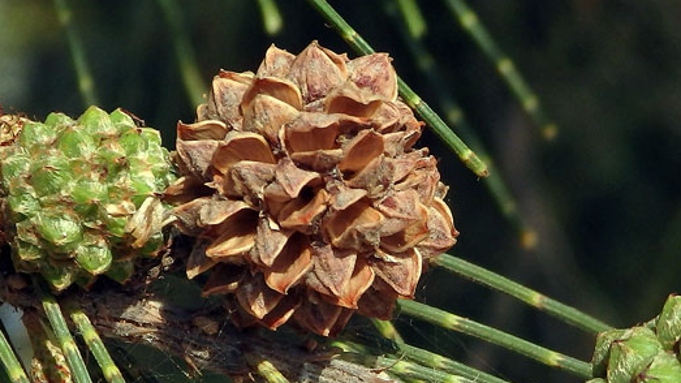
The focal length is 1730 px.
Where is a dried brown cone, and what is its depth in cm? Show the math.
Position in the image: (309, 190)
Opposite edges: (271, 50), (345, 322)
Apparent size = √((345 − 271)² + (322 − 50)²) = 282 px
True size ≈ 1.5 cm
Depth = focal length × true size / apparent size = 1730 × 1.5 / 282 = 9.2 cm
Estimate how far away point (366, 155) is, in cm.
9.1
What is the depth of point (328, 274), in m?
0.090
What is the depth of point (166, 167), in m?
0.094
